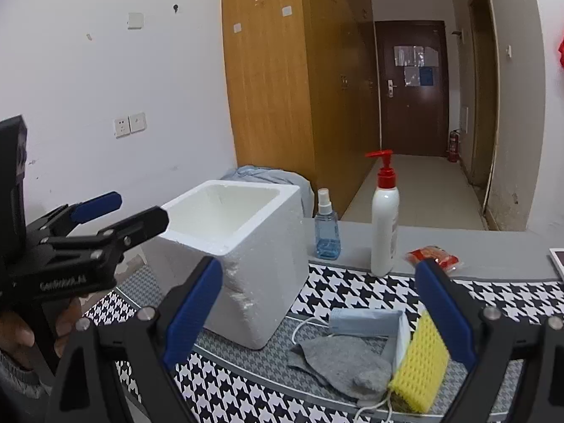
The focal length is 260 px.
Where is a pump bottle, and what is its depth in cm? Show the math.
Position in the image: (384, 221)
Opposite edges: (371, 213), (398, 212)
Size in the image = sqrt((398 - 371)^2 + (213 - 212)^2) = 27 px
True size: about 4.0 cm
Depth = focal length * true size / size in the image = 260 * 4.0 / 27 = 38.5 cm
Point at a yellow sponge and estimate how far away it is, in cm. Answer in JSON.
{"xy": [421, 362], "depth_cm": 19.5}
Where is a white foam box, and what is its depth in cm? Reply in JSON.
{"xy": [234, 251], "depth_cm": 22.4}
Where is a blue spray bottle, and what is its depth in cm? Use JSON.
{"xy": [327, 234], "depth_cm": 44.2}
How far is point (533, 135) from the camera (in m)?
0.994
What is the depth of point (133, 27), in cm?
81.6
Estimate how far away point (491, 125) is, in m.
2.172
